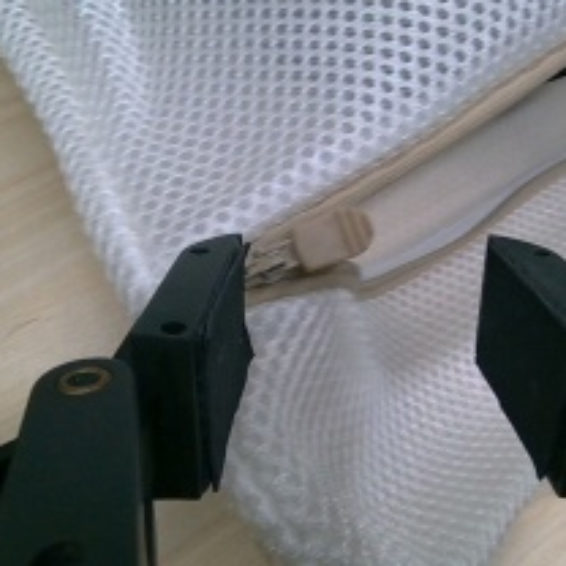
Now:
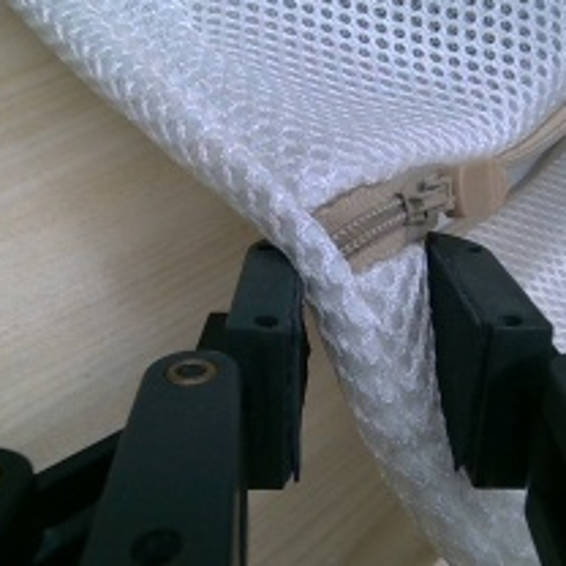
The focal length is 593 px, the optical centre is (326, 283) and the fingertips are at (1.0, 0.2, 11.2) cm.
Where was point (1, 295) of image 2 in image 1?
[51, 352]
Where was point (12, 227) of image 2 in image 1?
[61, 292]
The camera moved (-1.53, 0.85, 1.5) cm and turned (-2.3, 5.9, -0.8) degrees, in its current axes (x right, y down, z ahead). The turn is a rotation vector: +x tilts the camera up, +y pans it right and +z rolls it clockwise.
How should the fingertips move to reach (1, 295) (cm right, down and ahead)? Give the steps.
In image 1: (51, 352)
Lens distortion: small
Corrected for the turn = (51, 352) rotated by (2.3, -5.9, 0.8) degrees = (-27, 327)
Parallax in y = 327 - 295 = 32 px
Pixels from centre = 327 - 283 = 44 px
Depth = (focal length · move down - pixels from centre · move ahead) / parallax = (593 · 0.85 - 44 · 1.5) / 32 = (504.05 - 66) / 32 = 438.05 / 32 = 13.7 cm
Right of the camera = (x - centre x) · depth / focal length = (1 - 326) · 13.7 / 593 = -7.5 cm
Down from the camera = (y - centre y) · depth / focal length = (295 - 283) · 13.7 / 593 = 0.3 cm
Offset = (right, down, depth) - fingertips = (-7.5, 0.3, 13.7) - (1.0, 0.2, 11.2) = (-8.5, 0.1, 2.5) cm
Between the fingers? no
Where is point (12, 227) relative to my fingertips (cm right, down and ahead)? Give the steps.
In image 1: (61, 292)
Lens distortion: small
Corrected for the turn = (61, 292) rotated by (2.3, -5.9, 0.8) degrees = (-16, 264)
Parallax in y = 264 - 227 = 37 px
Pixels from centre = 264 - 283 = -19 px
Depth = (focal length · move down - pixels from centre · move ahead) / parallax = (593 · 0.85 - (-19) · 1.5) / 37 = (504.05 - (-28.5)) / 37 = 532.55 / 37 = 14.4 cm
Right of the camera = (x - centre x) · depth / focal length = (12 - 326) · 14.4 / 593 = -7.6 cm
Down from the camera = (y - centre y) · depth / focal length = (227 - 283) · 14.4 / 593 = -1.4 cm
Offset = (right, down, depth) - fingertips = (-7.6, -1.4, 14.4) - (1.0, 0.2, 11.2) = (-8.6, -1.6, 3.2) cm
Between the fingers? no
